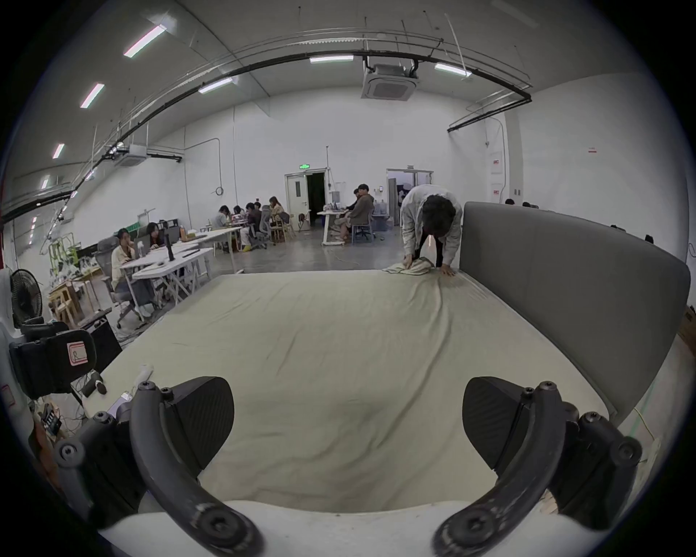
Looking at this photo, what's the depth of the surface at (212, 202) (m)?
=> About 6.58 m.
which one is more distant the surface at (230, 230) or the surface at (496, 352)
=> The surface at (230, 230).
Is the surface at (470, 336) nearer to the point the photo was taken from than the surface at (329, 106)? Yes or no?
=> Yes.
Depth estimate for the surface at (295, 170), please. Give it in m.
=> About 6.31 m.
What is the distance between the camera and the surface at (195, 182) (m)?
=> About 6.24 m.
how far is it the surface at (230, 230) to the surface at (329, 106)
Give it in m.
=> About 6.06 m.
